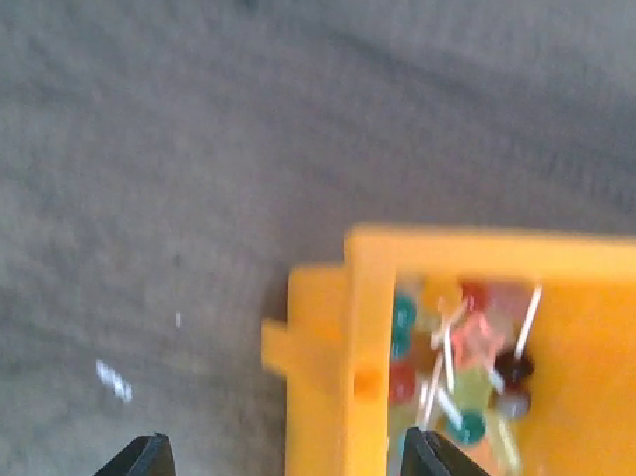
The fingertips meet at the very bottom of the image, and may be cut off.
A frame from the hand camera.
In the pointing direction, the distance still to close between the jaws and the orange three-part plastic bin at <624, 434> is 2.6 inches.
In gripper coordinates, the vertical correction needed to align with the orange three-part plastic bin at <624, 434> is 2.1 inches down.
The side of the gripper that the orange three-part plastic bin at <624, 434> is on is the right.
